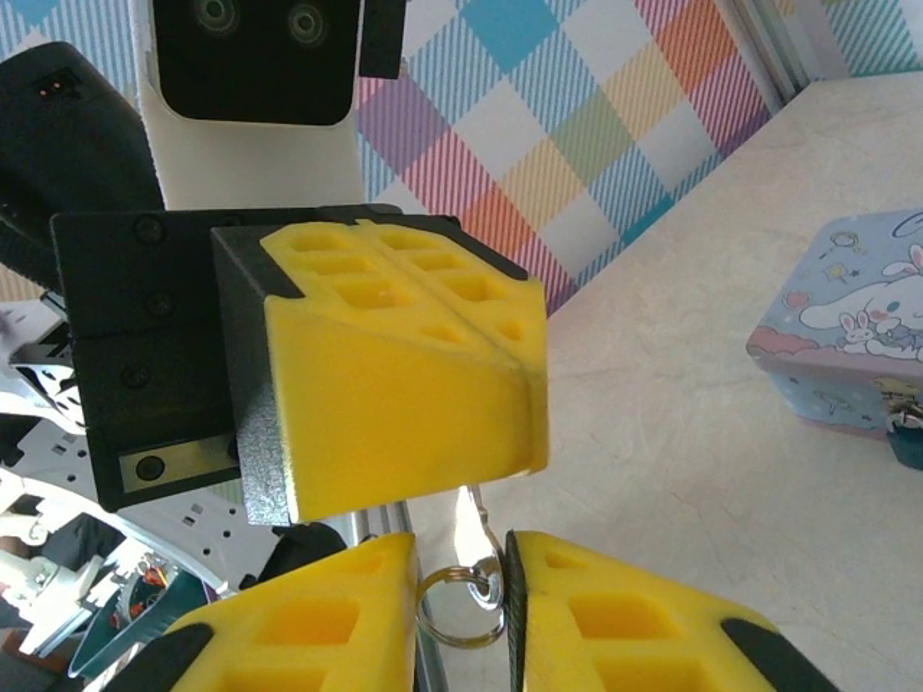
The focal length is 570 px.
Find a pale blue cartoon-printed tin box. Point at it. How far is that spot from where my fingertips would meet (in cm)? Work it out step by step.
Where the fingertips would meet: at (463, 561), depth ≈ 9.3 cm
Pale blue cartoon-printed tin box: at (838, 342), depth ≈ 32.2 cm
Ahead = object depth - fingertip depth = 32.2 - 9.3 = 22.9 cm
Right of the fingertips ≈ 21.8 cm
Down from the fingertips ≈ -3.8 cm
Total distance = sqrt(ahead^2 + right^2 + down^2) = sqrt(22.9^2 + 21.8^2 + (-3.8)^2) = 31.8 cm
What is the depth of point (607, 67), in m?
0.69
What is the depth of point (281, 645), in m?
0.07
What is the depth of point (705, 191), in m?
0.68
